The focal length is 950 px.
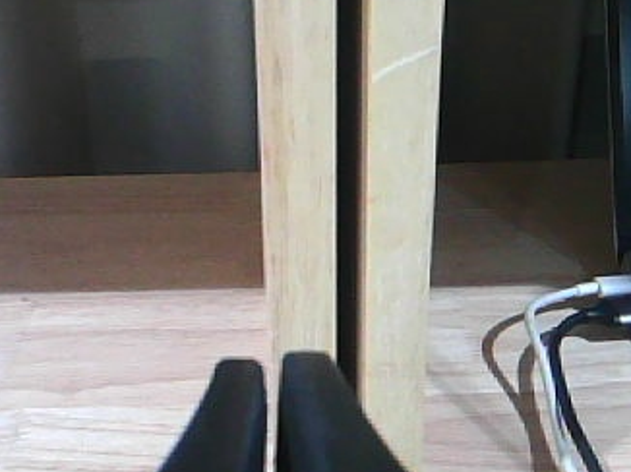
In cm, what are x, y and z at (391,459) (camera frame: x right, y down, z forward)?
(0.7, 2.1, 9.2)

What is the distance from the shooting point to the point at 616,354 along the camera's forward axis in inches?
15.91

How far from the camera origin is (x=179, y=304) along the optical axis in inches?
17.20

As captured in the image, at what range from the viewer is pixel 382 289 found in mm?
250

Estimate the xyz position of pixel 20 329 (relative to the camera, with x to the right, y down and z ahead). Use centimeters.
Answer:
(-13.0, 4.1, 42.0)

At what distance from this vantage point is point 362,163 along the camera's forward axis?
233mm

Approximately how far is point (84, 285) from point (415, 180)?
25.7 centimetres

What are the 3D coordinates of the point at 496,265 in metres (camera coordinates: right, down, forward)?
(0.087, 0.014, 0.465)

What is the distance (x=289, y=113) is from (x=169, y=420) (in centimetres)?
18.6

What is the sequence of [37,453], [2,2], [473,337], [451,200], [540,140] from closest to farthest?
[37,453]
[473,337]
[451,200]
[2,2]
[540,140]

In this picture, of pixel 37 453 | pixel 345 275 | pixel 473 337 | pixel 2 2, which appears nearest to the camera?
pixel 345 275

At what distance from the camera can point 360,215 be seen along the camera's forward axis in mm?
242

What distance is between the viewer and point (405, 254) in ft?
0.803

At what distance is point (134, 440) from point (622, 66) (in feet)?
0.891

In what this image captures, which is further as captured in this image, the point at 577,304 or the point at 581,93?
the point at 581,93

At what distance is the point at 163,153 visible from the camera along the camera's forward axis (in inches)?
25.38

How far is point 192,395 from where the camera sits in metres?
0.381

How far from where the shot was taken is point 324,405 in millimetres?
102

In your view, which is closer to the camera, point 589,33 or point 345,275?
point 345,275

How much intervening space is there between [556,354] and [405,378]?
0.134 m

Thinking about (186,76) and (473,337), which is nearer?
(473,337)

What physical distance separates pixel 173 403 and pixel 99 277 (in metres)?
0.104

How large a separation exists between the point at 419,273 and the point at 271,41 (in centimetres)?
7.4
